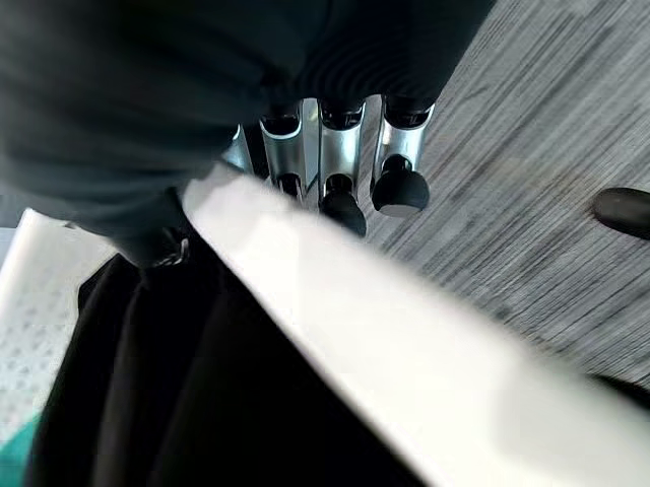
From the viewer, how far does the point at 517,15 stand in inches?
23.25

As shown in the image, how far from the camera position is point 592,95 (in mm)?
532

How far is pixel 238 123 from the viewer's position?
6.3cm

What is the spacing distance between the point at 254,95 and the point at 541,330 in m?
0.72

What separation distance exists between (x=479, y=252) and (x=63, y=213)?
2.341ft

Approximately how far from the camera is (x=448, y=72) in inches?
3.02

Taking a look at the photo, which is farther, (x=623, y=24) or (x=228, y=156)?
(x=623, y=24)

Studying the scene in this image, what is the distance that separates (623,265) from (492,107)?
1.182 feet

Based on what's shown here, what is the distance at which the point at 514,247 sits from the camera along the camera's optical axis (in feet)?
2.03

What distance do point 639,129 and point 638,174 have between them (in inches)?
2.78

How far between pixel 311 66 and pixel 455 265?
27.66 inches

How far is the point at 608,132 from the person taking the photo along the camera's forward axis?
1.717 feet

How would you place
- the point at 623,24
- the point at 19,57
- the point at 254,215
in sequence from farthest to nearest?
the point at 623,24 → the point at 254,215 → the point at 19,57

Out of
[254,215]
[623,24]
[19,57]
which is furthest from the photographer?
[623,24]

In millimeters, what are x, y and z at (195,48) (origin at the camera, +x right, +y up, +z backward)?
(-16, 30, -46)

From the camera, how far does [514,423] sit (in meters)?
0.04

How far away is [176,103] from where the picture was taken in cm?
5.1

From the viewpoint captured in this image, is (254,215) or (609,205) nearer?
(254,215)

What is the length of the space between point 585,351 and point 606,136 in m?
0.37

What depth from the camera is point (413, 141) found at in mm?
118

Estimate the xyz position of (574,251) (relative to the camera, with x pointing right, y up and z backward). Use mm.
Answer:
(464, 14, -563)

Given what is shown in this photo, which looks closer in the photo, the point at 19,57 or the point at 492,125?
the point at 19,57

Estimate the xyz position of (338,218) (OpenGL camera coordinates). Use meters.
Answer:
(0.012, 0.016, -0.127)
